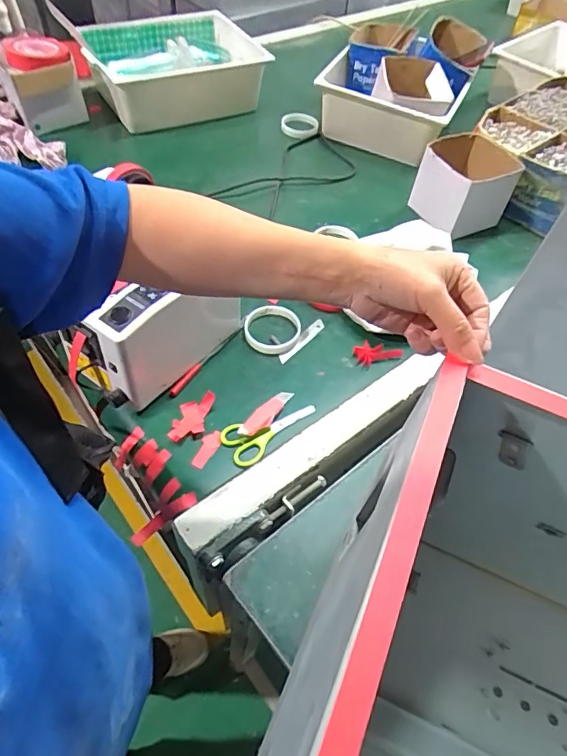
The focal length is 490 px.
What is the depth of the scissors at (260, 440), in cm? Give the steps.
Edge pixels: (232, 460), (314, 406)
True span across the view ≈ 12.9 cm
Apparent span = √((314 − 232)² + (460 − 406)²) = 98 px
Distance = focal length × true span / apparent span = 490 × 12.9 / 98 = 64.5 cm
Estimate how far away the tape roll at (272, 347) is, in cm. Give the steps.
Edge pixels: (243, 329), (301, 329)
True span across the view ≈ 8.8 cm
Apparent span = 301 − 243 = 58 px
Distance = focal length × true span / apparent span = 490 × 8.8 / 58 = 74.3 cm
